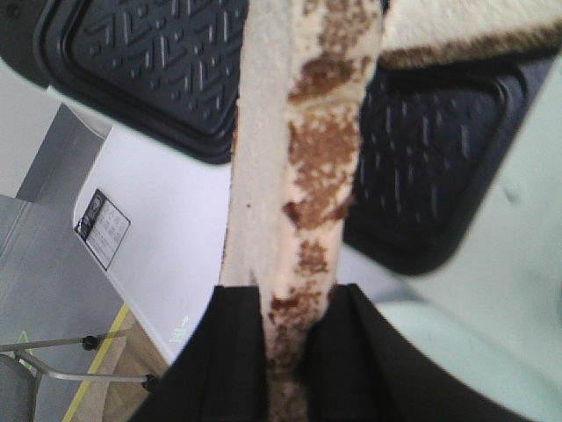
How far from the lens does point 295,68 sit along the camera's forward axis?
0.236 feet

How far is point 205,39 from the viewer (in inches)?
11.00

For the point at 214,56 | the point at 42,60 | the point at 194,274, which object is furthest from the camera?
the point at 194,274

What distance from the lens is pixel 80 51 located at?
243 millimetres

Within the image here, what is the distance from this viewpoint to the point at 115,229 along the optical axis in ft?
1.816

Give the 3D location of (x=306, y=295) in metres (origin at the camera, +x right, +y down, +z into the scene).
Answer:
(0.006, 0.019, 0.087)

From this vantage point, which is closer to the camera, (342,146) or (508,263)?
(342,146)

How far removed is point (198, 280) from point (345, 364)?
1.165 feet

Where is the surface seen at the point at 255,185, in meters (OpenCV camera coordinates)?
(-0.006, -0.004, 0.112)

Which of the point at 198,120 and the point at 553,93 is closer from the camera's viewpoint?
the point at 553,93

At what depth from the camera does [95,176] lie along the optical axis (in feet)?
2.082

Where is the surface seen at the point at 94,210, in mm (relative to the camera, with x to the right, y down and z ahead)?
(-257, 14, 606)

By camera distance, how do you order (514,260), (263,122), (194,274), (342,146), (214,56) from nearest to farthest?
(342,146) < (263,122) < (514,260) < (214,56) < (194,274)

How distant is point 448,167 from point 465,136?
1.9cm

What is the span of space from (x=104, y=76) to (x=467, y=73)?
206mm

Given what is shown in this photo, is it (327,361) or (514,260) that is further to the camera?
(514,260)

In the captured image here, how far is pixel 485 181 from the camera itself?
8.55 inches

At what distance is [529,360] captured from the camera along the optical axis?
18.4 centimetres

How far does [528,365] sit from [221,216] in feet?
0.973

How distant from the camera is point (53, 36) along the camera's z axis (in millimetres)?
234

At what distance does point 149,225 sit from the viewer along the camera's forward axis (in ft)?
1.660

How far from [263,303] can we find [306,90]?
4.7cm

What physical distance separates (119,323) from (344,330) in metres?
2.017
